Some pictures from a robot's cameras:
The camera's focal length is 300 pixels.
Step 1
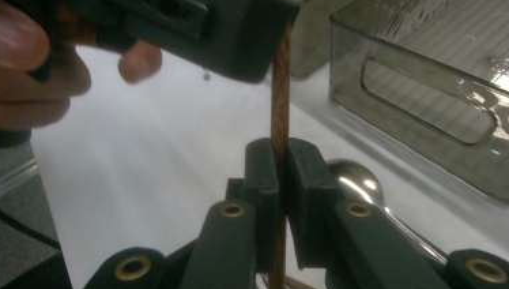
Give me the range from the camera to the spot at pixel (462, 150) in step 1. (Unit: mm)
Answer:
182
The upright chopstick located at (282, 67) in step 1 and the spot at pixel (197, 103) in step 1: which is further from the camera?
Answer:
spot at pixel (197, 103) in step 1
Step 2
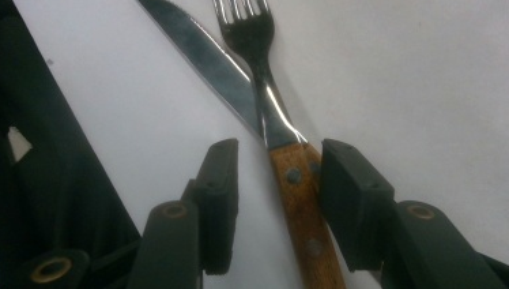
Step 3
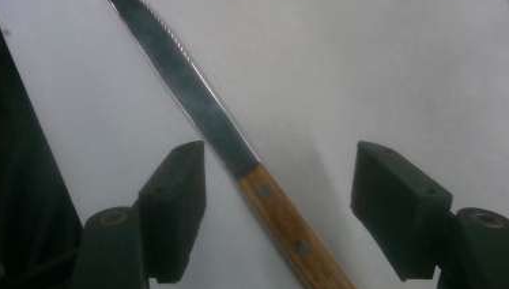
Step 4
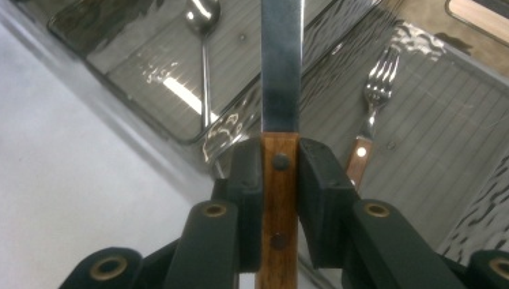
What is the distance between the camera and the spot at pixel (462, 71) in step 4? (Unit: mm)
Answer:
282
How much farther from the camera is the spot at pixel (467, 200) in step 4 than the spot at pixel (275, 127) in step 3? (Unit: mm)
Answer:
105
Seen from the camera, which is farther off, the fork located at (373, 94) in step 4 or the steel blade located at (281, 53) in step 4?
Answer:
fork
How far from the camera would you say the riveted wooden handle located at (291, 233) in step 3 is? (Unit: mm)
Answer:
119
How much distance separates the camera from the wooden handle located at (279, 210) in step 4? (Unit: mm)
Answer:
87
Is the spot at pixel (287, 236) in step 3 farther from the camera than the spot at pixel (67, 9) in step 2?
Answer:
no
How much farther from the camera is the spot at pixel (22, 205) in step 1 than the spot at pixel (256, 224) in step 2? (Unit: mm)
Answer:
940
